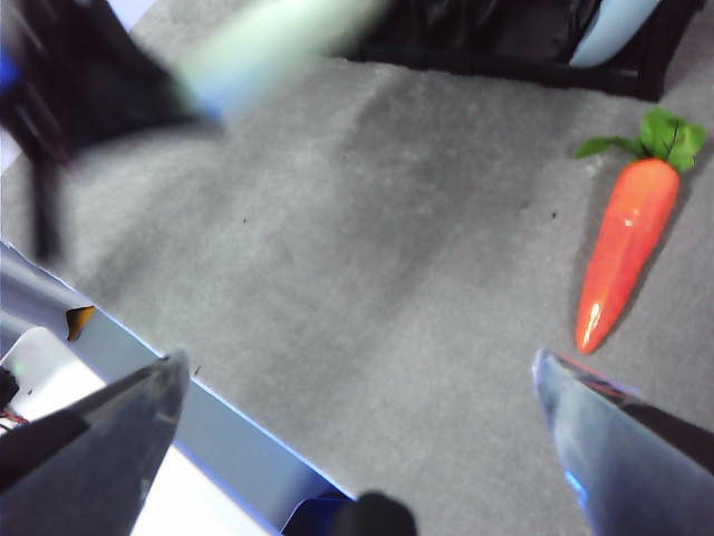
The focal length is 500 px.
the carrot lateral displacement relative to the gripper: 18.6 centimetres to the right.
forward fingertip travel left to the carrot: 21.7 centimetres.
